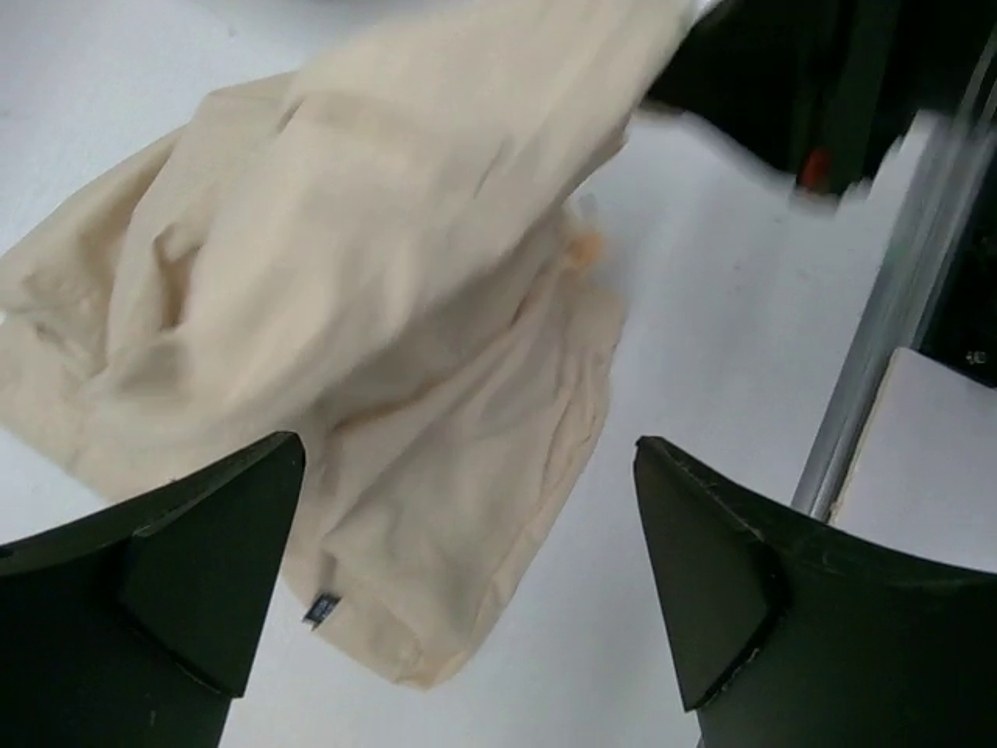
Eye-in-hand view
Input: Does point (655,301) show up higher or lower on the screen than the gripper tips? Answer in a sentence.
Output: In the image, point (655,301) appears higher than the gripper tips.
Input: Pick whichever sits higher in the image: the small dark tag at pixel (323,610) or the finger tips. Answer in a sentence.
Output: The finger tips are higher in the image.
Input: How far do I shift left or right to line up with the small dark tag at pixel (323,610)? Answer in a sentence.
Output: To line the gripper up with the small dark tag at pixel (323,610), it needs to move 10.8 cm left.
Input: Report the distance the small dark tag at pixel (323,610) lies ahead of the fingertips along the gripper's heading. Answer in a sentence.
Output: The along-axis distance from the fingertips to the small dark tag at pixel (323,610) works out to 6.1 cm.
